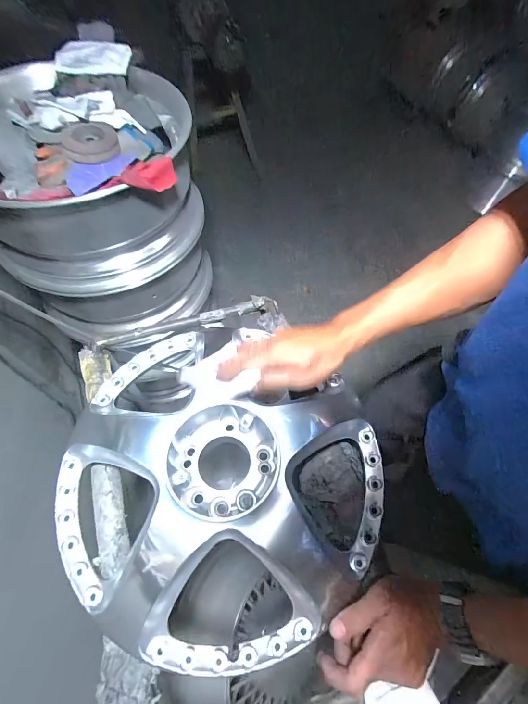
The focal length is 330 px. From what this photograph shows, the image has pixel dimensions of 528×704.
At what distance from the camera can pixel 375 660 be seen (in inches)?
12.84

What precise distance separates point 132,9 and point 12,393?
117.5 centimetres

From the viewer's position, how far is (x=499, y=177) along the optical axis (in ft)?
5.17

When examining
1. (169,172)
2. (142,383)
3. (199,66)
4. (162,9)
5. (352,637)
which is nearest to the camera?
(352,637)

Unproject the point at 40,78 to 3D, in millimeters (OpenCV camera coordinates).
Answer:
(-458, -560, 686)

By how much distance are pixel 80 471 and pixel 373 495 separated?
0.39 meters

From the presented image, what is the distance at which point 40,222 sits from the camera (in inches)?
22.50

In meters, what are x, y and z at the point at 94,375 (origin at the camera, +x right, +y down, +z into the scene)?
(-0.264, 0.037, 0.523)

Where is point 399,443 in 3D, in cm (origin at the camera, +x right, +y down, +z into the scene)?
(22.8, 15.3, 56.3)

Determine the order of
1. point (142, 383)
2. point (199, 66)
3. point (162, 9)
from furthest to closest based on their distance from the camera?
point (199, 66) > point (162, 9) > point (142, 383)

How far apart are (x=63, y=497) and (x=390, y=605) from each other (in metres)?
0.40

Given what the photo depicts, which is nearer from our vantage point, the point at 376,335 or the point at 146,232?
the point at 376,335

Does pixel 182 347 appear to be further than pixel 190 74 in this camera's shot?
No

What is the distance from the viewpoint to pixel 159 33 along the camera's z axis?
110.1 cm

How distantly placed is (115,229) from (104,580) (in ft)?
1.84

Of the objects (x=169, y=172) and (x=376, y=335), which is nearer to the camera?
(x=376, y=335)

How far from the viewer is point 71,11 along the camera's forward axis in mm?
1076

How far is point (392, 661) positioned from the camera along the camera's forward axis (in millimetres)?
325

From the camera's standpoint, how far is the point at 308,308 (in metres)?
1.42

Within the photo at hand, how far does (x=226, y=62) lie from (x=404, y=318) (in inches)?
49.51

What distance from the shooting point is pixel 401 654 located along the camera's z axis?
32.7cm

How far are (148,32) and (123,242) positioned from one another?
91.2 centimetres

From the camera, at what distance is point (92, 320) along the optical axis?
32.83 inches
